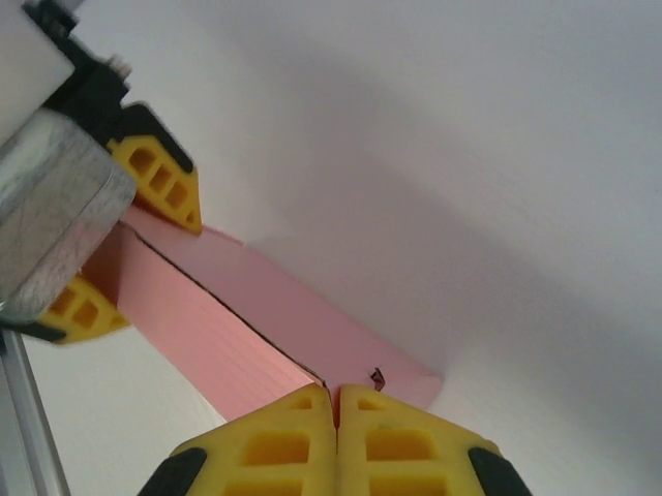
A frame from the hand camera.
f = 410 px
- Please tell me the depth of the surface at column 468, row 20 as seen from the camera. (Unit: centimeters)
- approx. 27 centimeters
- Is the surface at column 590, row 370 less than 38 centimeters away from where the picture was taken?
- yes
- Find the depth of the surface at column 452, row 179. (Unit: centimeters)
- approx. 24 centimeters
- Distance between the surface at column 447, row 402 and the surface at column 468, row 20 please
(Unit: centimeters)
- approx. 24 centimeters
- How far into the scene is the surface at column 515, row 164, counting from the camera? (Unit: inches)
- approx. 9 inches
